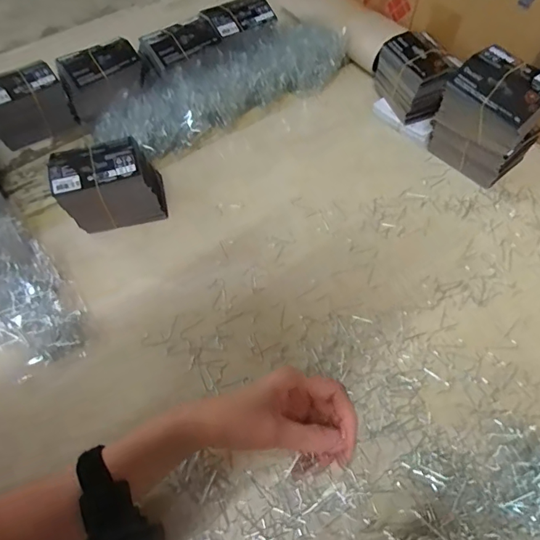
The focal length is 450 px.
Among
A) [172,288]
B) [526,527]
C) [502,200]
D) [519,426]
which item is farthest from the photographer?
[502,200]

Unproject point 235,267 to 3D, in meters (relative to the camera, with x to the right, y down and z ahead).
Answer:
(-0.040, -0.002, 0.522)

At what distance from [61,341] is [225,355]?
0.17 meters

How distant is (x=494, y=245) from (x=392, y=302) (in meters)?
0.15

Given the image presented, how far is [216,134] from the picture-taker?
0.63 m

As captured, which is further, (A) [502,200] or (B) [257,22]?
(B) [257,22]

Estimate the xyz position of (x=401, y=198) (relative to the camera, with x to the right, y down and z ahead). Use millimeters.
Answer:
(167, -91, 573)

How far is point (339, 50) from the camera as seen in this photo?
0.67 meters

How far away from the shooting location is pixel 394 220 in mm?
557

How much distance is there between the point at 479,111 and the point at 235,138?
0.32 metres

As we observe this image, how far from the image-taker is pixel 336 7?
0.70m

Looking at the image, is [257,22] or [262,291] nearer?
[262,291]

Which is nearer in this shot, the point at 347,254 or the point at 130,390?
the point at 130,390

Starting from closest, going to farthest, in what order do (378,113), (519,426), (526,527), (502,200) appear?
(526,527), (519,426), (502,200), (378,113)

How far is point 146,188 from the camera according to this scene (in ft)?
1.72

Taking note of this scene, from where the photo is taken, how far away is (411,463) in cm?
41.0

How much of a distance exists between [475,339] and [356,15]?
1.663ft

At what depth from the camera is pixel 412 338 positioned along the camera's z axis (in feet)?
1.55

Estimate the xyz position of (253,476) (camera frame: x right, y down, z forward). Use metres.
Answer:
(-0.015, 0.186, 0.407)

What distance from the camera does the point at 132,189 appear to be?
520 mm

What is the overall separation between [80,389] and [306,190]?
351 millimetres

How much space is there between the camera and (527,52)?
57.4cm

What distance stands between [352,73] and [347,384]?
18.92 inches
